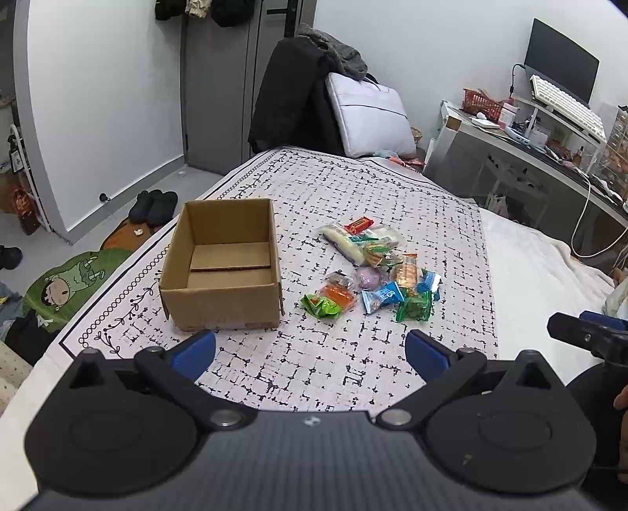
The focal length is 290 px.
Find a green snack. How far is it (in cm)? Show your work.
Location: (319, 306)
Endpoints: (302, 298), (338, 315)
Apparent span = √((338 − 302)² + (315 − 298)²) = 40 px
Actual span ≈ 6.0 cm
Distance from the camera = focal length × actual span / apparent span = 290 × 6.0 / 40 = 43.5 cm
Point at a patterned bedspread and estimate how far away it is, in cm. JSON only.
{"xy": [347, 363], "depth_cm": 37.5}
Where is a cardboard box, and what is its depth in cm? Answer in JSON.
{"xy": [221, 275], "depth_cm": 47.2}
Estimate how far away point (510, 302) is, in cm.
48.9
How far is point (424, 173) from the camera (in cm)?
94.6
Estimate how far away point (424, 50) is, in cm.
86.8
